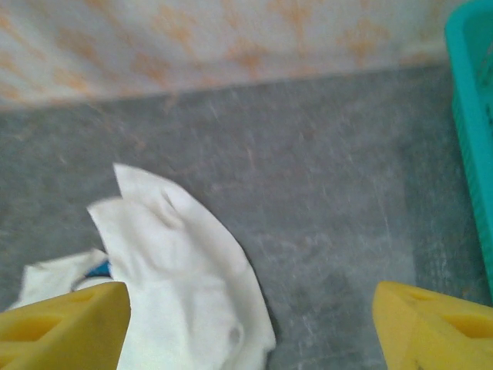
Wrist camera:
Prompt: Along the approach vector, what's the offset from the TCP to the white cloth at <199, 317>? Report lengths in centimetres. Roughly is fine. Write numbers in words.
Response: Thirteen centimetres.

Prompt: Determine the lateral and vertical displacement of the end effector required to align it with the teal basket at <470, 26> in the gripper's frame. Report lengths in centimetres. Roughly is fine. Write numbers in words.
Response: Right by nineteen centimetres, up by eight centimetres.

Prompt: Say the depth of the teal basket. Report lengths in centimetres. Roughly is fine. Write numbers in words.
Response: Twenty-six centimetres.

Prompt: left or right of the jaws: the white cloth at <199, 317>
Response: Left.

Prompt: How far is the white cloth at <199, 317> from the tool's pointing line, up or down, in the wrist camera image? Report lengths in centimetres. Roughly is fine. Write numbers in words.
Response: Down by seventeen centimetres.

